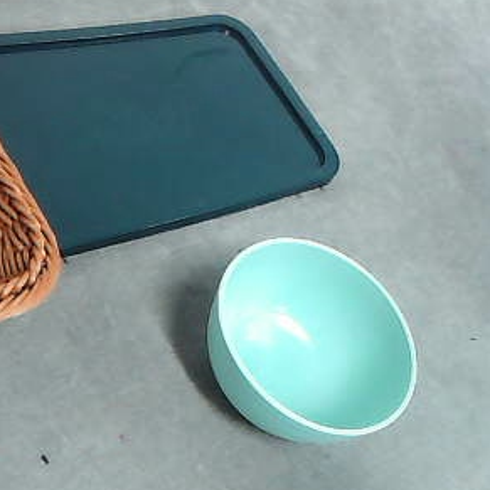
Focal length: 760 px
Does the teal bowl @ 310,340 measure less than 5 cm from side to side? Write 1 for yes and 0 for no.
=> 0
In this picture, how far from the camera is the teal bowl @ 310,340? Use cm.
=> ~46.8 cm.
